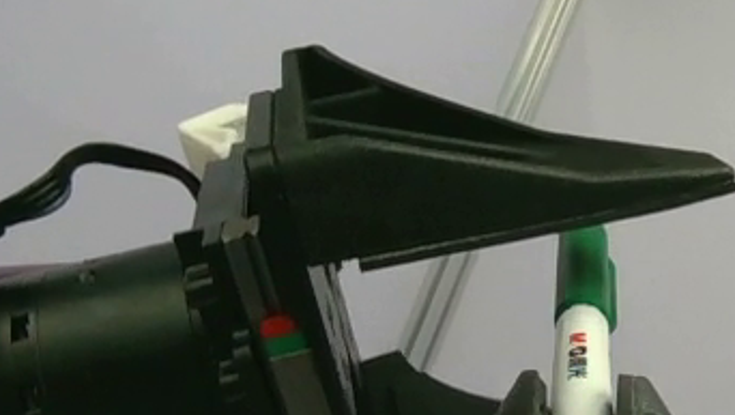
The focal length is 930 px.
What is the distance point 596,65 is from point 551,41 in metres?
0.058

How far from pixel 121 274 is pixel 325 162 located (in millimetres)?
63

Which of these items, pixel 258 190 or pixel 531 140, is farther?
pixel 531 140

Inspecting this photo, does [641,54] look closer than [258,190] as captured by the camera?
No

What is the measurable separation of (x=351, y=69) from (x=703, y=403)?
25.28 inches

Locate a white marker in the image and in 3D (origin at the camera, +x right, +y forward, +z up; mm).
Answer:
[585,368], at (32, 135, -24)

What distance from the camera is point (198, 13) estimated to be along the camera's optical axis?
29.07 inches

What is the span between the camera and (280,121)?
0.198 meters

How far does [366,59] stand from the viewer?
2.815 ft

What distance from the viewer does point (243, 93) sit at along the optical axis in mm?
774

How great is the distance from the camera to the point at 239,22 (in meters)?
0.764

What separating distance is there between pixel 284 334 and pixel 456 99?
0.786 meters

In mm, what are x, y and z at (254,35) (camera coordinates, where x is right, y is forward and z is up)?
(-82, 778, 133)

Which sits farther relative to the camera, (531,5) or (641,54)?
(531,5)

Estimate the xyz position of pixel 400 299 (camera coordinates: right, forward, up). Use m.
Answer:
(0.035, 0.944, -0.093)

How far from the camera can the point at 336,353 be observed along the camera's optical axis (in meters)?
0.188

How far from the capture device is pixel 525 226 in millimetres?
171

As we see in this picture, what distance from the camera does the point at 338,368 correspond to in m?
0.181
